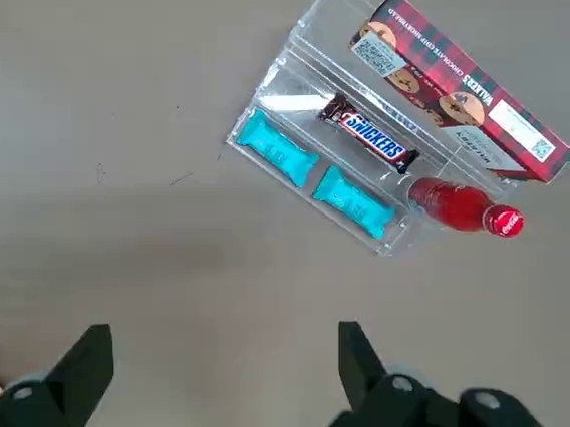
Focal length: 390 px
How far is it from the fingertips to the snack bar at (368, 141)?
41.1 cm
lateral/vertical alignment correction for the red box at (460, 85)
20.8 cm to the right / 12.7 cm up
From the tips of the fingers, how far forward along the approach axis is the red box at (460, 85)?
23.0 cm
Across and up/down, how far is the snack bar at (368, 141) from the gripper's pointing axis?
16.4 cm to the right / 7.4 cm up
